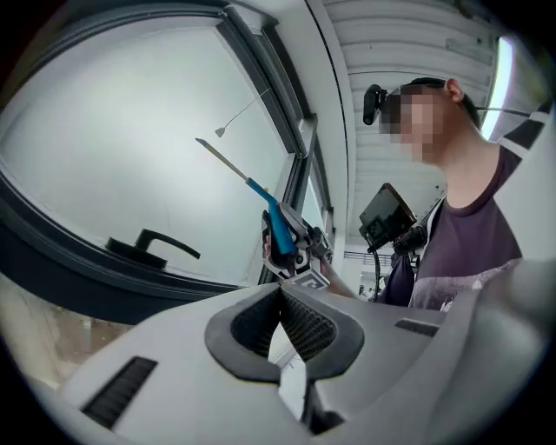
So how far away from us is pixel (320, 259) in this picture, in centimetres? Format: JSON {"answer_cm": 25.7}
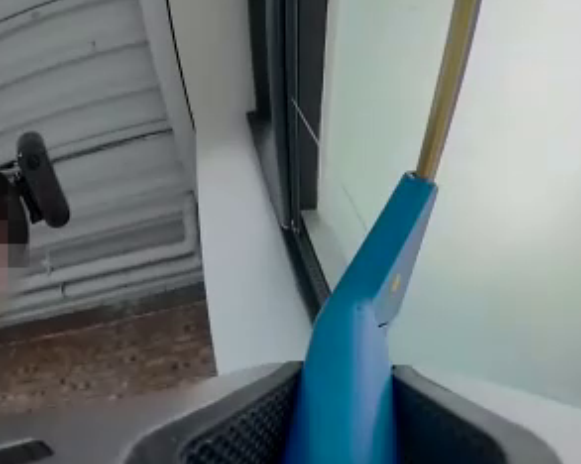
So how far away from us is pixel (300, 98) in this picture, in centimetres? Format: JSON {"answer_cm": 60.9}
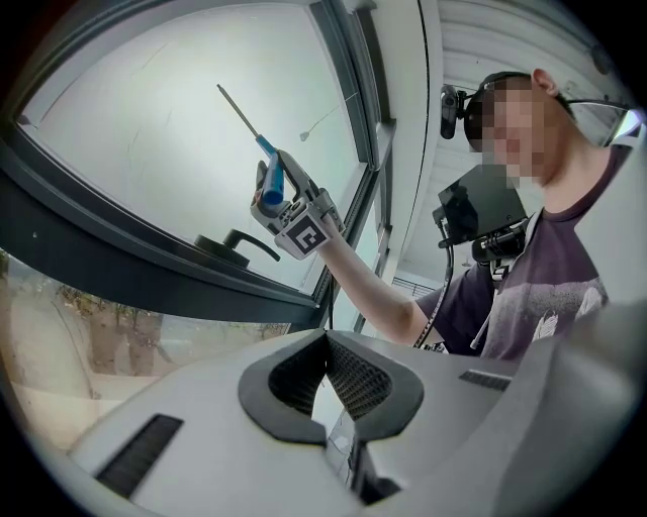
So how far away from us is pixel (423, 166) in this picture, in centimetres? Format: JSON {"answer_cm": 126.8}
